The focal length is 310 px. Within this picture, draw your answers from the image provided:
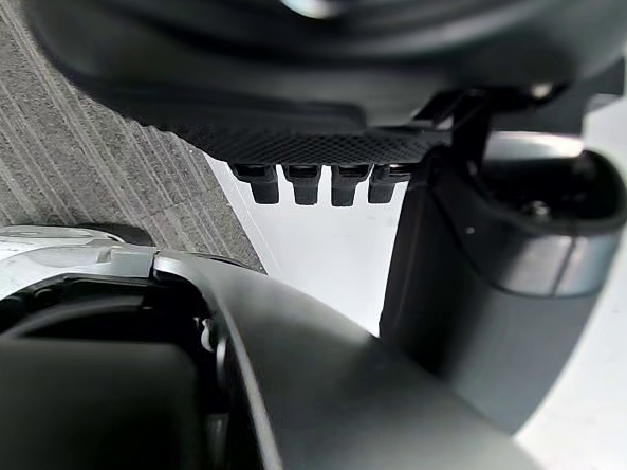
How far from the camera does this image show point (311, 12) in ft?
0.14

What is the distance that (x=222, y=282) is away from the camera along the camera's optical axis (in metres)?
0.09

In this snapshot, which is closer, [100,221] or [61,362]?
[61,362]

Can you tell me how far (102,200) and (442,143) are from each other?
1.981ft

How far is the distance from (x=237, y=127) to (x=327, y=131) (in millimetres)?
18

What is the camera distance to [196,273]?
0.10 metres

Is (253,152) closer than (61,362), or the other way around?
(61,362)

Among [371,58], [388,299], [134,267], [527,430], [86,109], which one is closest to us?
[371,58]

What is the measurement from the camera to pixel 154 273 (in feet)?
0.37

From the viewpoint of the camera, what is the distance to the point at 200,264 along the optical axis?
10.5cm

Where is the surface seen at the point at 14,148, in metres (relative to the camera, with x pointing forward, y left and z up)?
(0.494, 0.446, 0.128)

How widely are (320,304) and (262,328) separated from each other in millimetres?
17

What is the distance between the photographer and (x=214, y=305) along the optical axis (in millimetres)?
73

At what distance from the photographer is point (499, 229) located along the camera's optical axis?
0.05 m

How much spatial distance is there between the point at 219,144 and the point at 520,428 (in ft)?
0.28

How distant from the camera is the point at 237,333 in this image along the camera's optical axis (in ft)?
0.20

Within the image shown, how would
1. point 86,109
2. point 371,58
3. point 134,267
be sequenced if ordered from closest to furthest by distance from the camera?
point 371,58
point 134,267
point 86,109

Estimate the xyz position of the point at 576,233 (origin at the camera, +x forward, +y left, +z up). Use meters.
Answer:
(0.046, -0.040, 0.000)

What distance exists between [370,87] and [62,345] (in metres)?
0.06

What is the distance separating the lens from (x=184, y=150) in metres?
0.59

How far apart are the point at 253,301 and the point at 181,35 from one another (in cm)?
5.0

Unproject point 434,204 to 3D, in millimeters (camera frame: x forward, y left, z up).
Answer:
(58, -23, 6)

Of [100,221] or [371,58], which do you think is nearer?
[371,58]
